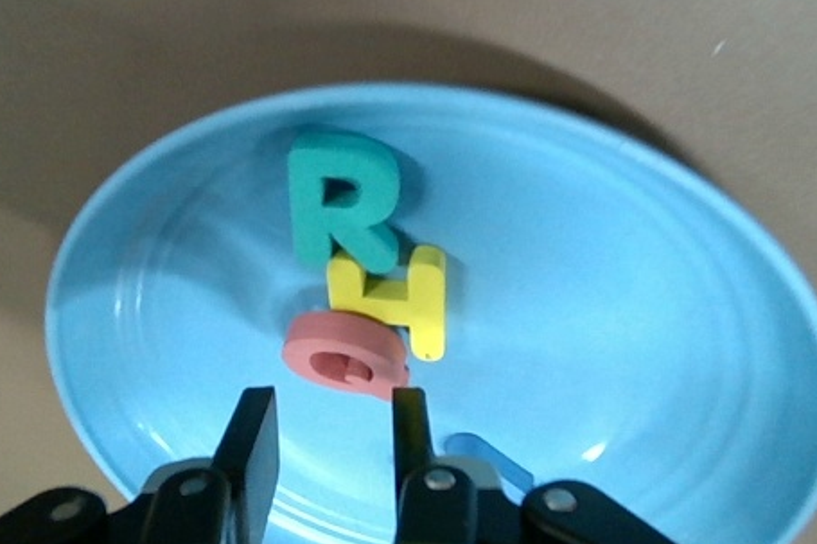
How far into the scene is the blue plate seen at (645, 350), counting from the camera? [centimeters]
The blue plate seen at (645, 350) sits 17.8 centimeters from the camera.
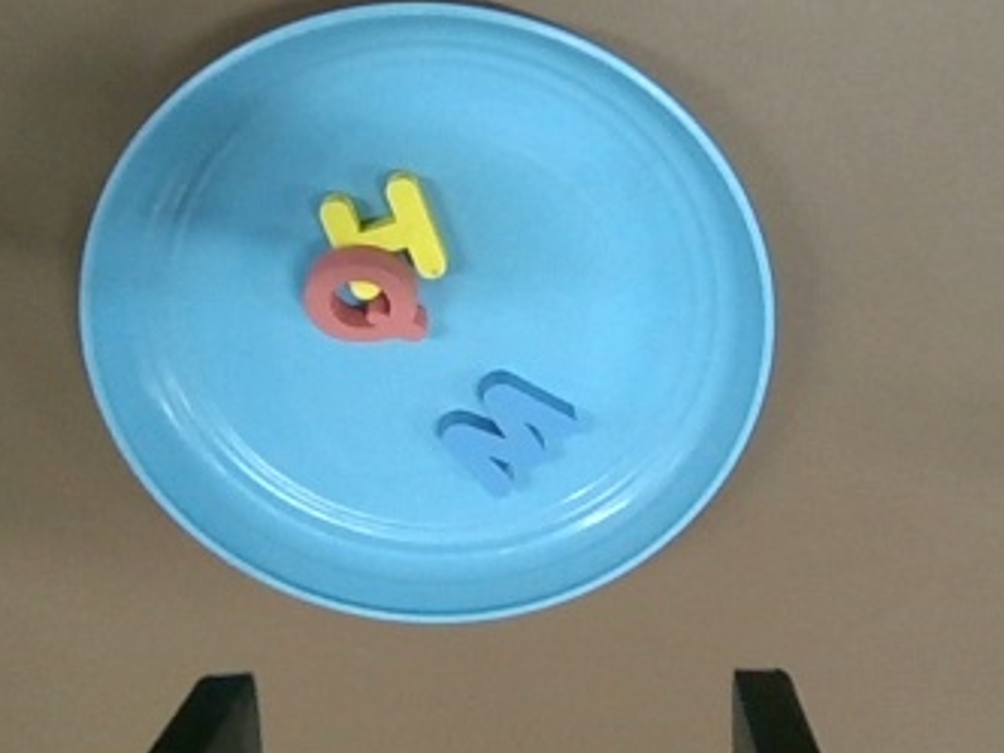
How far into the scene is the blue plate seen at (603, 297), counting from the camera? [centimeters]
The blue plate seen at (603, 297) sits 35.5 centimeters from the camera.
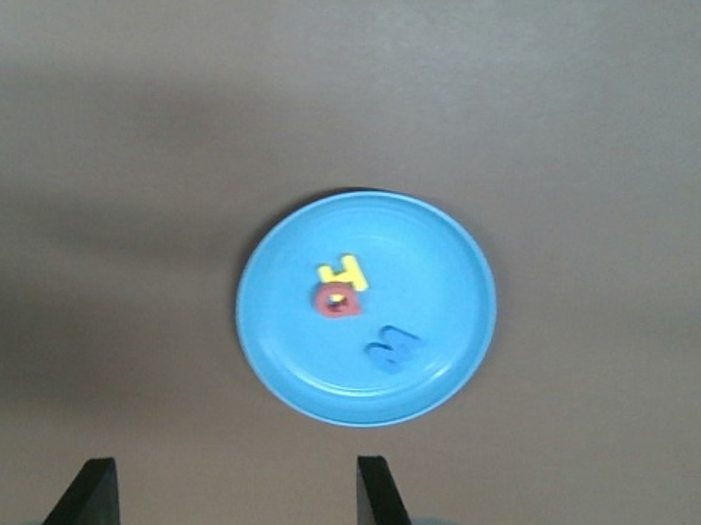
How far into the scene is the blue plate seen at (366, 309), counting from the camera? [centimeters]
The blue plate seen at (366, 309) sits 47.9 centimeters from the camera.
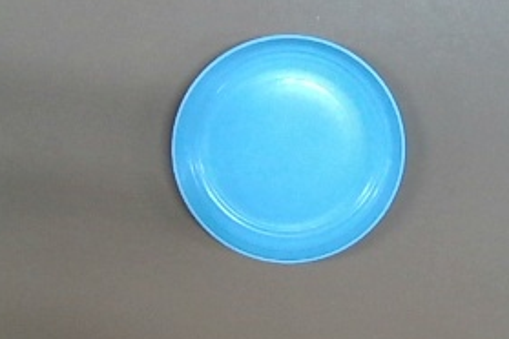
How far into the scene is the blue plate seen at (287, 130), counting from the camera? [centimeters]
The blue plate seen at (287, 130) sits 61.5 centimeters from the camera.
